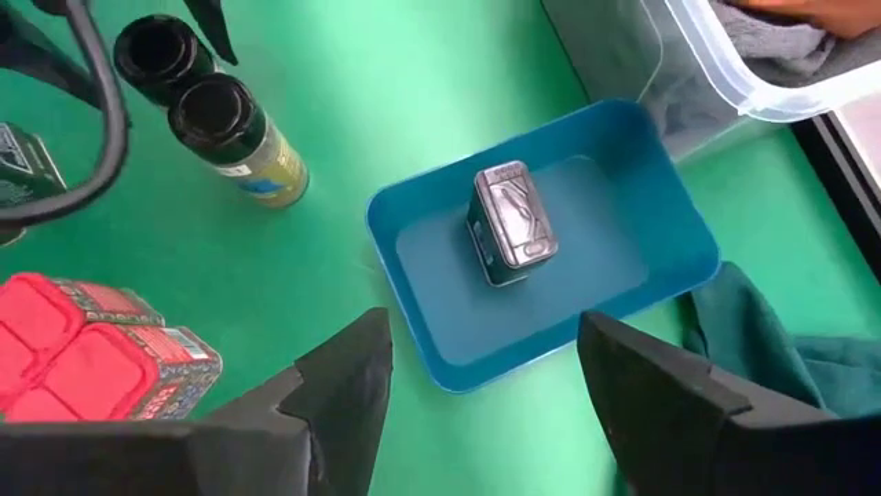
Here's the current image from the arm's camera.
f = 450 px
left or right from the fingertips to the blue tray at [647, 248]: right
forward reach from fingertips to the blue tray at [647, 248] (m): 0.203
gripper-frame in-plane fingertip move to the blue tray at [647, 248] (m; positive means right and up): 0.134, -0.055
